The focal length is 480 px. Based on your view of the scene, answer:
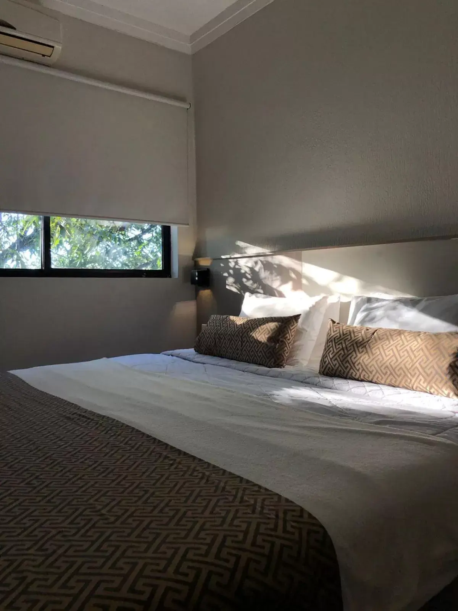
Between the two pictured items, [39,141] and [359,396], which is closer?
[359,396]

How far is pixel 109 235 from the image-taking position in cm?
379

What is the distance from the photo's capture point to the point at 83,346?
3.59m

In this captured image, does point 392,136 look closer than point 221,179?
Yes

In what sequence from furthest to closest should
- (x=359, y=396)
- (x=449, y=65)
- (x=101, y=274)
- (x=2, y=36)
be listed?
1. (x=101, y=274)
2. (x=2, y=36)
3. (x=449, y=65)
4. (x=359, y=396)

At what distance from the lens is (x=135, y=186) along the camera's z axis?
3764 millimetres

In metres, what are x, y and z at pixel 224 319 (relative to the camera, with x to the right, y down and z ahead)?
(-0.03, 0.08, 2.96)

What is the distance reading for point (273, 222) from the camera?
11.1 feet

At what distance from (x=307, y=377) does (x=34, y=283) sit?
6.97ft

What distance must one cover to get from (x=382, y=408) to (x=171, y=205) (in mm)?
2746

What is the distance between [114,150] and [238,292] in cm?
143

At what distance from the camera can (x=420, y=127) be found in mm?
2461

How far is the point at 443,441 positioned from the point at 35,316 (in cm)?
283

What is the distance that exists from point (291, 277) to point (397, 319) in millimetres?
1075

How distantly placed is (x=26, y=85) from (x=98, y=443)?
2.83 meters

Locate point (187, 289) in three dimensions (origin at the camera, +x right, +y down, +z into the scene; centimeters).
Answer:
(-36, -14, 411)

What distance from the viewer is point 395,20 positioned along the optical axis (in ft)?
8.37

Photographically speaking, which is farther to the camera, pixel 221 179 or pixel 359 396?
pixel 221 179

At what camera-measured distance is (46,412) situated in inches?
69.4

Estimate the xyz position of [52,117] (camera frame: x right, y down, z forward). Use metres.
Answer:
(-1.24, -1.32, 3.37)

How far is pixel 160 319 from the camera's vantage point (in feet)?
13.0

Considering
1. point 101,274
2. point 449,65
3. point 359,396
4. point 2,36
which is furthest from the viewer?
point 101,274

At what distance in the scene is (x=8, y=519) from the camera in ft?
3.24
